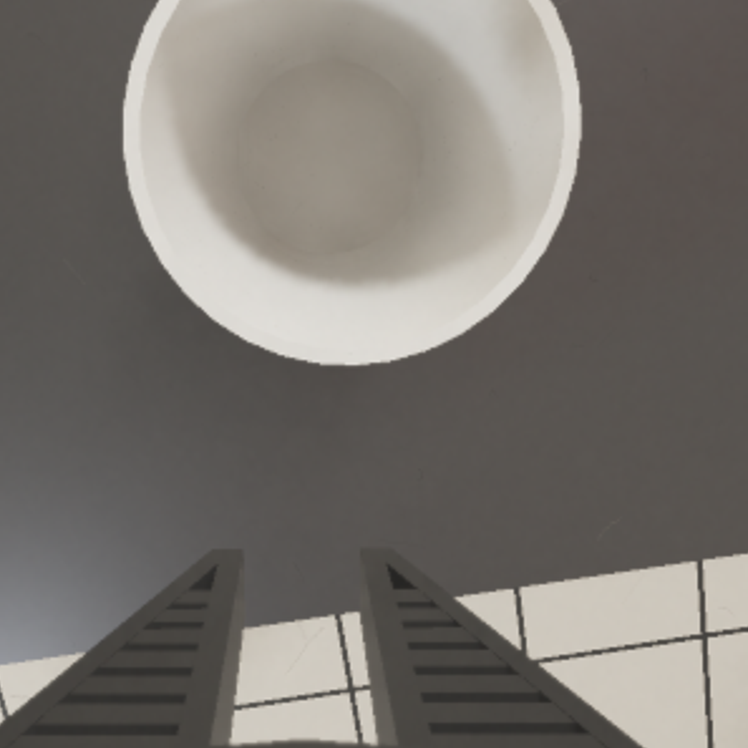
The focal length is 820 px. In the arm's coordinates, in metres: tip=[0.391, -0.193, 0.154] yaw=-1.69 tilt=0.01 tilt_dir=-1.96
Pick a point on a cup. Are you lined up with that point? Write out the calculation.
Cup: pixel (351, 132)
Spot straight below the gripper: (295, 390)
Offset right in the picture ≈ 0.017 m
Offset up in the picture ≈ 0.075 m
Picture right, in the arm's axes = (cos(yaw), sin(yaw)) = (cos(-1.69), sin(-1.69)) = (-0.119, -0.993)
Picture up, in the arm's axes = (-sin(yaw), cos(yaw)) = (0.993, -0.119)
Move = offset right * picture right + offset up * picture up = 0.017 * (-0.119, -0.993) + 0.075 * (0.993, -0.119) = (0.072, -0.026) m
Goal = tip + move = (0.391, -0.193) + (0.072, -0.026) = (0.463, -0.219) m
Distance to move = sqrt(0.072^2 + (-0.026)^2) = 0.077 m
Lined up (within 0.02 m)? 0.077 >= 0.02, so no
